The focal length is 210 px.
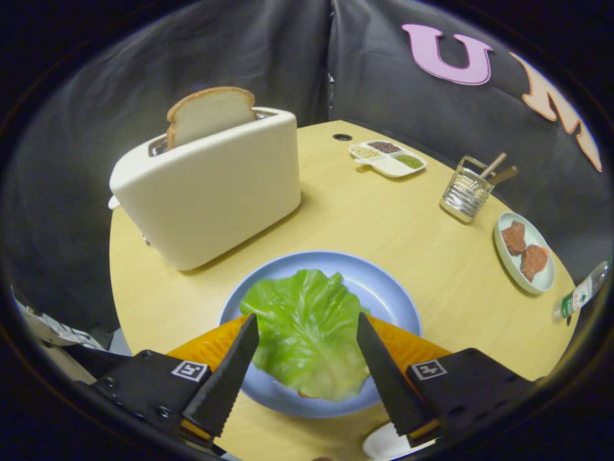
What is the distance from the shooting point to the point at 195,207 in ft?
0.614

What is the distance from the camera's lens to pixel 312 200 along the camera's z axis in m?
0.351

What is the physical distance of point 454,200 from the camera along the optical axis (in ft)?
1.005

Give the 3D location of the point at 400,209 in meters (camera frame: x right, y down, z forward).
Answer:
(0.160, -0.042, 0.336)

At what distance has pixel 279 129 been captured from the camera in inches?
7.61

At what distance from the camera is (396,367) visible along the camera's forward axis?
0.069m

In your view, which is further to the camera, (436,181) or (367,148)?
(367,148)

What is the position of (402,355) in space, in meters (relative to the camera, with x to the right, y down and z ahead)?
(0.048, 0.072, 0.080)

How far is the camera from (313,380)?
0.131 m

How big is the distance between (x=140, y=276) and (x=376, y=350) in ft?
1.102

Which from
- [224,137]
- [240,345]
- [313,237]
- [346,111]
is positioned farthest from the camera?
[346,111]

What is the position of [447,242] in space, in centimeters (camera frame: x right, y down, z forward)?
(22.6, 2.0, 28.4)

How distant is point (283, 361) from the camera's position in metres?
0.144

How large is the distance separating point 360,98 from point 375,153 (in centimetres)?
39.6

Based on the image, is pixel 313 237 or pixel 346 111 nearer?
pixel 313 237

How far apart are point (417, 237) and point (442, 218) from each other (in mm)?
84

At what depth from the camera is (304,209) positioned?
334 millimetres

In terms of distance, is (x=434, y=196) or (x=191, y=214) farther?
(x=434, y=196)

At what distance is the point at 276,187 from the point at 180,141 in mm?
130

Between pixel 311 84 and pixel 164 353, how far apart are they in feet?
3.035

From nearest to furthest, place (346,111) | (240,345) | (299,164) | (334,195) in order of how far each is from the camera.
(240,345), (334,195), (299,164), (346,111)

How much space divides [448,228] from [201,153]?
372 millimetres

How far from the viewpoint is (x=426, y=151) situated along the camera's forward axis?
57.2cm
